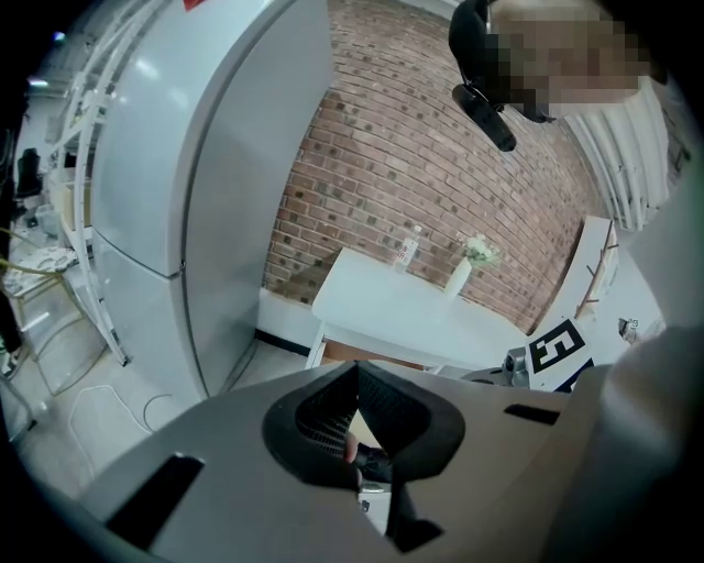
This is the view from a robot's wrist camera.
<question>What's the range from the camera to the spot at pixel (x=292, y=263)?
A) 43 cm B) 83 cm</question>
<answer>B</answer>
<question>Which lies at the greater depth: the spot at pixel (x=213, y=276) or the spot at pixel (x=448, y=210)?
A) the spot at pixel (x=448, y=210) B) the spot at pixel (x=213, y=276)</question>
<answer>A</answer>
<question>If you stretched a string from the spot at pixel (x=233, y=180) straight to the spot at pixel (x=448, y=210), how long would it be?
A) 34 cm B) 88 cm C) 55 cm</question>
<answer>B</answer>
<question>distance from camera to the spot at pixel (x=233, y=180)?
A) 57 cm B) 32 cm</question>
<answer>B</answer>
